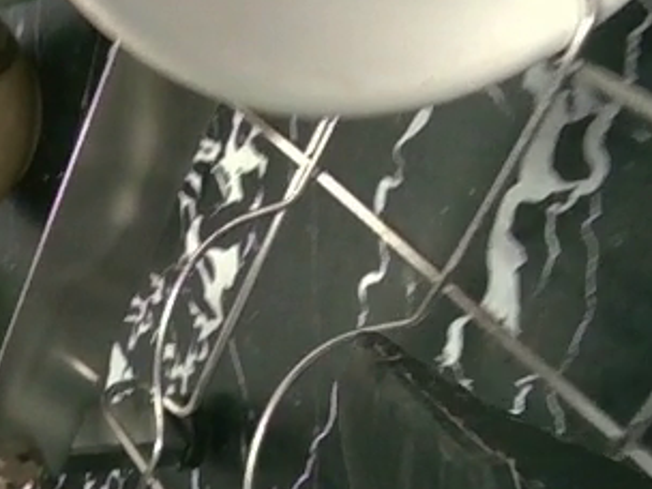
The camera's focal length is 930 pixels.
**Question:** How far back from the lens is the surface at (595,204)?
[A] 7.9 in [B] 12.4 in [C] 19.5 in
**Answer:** A

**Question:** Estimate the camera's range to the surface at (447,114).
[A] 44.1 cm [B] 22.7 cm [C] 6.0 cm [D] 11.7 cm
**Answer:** B

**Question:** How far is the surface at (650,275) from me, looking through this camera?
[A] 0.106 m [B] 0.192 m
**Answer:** B

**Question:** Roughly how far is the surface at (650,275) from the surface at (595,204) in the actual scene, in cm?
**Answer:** 1.8 cm

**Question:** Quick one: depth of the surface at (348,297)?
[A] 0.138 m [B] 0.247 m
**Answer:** B

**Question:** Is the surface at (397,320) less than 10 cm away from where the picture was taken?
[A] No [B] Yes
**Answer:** A

